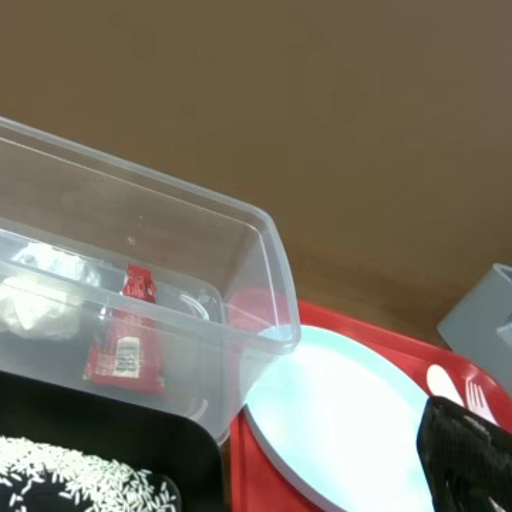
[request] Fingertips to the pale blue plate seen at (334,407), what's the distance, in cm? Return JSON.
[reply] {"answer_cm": 30.7}
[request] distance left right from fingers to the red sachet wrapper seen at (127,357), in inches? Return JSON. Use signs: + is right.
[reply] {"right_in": -1.5}
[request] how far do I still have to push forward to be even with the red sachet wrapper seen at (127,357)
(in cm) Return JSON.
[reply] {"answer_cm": 13.4}
